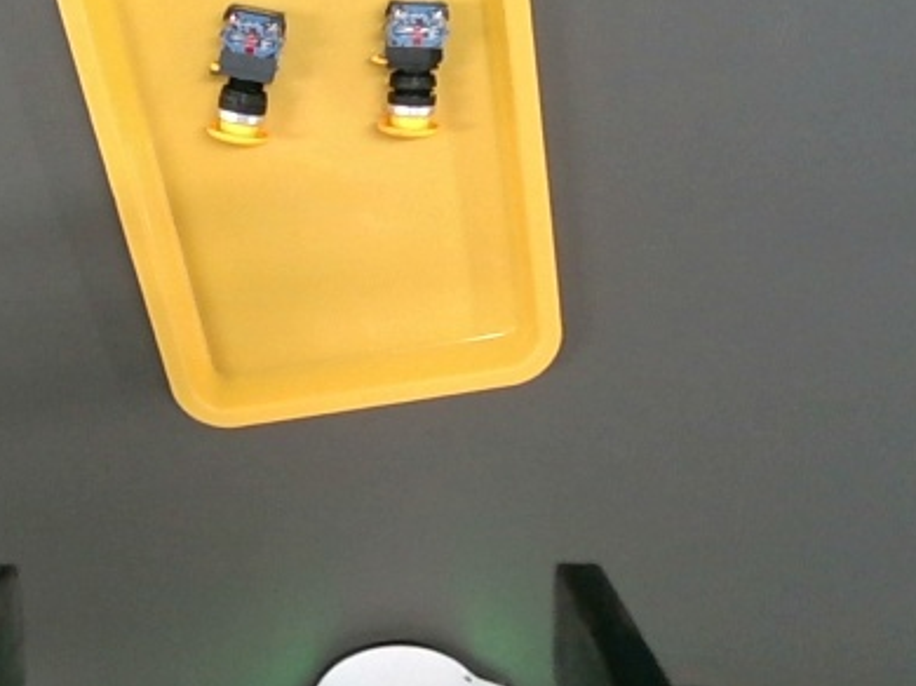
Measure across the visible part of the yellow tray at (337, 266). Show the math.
True size ≈ 26.5 cm
Edges: (114, 187), (539, 109)
Size in pixels = √((539 − 114)² + (187 − 109)²) = 432 px
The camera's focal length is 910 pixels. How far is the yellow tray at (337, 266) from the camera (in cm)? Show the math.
Distance from the camera = focal length × true size ÷ size in pixels = 910 × 26.5 ÷ 432 = 55.8 cm
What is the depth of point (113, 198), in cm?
59.8
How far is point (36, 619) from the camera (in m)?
0.742
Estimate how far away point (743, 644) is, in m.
0.742
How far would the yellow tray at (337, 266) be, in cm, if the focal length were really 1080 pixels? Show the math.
Distance from the camera = focal length × true size ÷ size in pixels = 1080 × 26.5 ÷ 432 = 66.2 cm
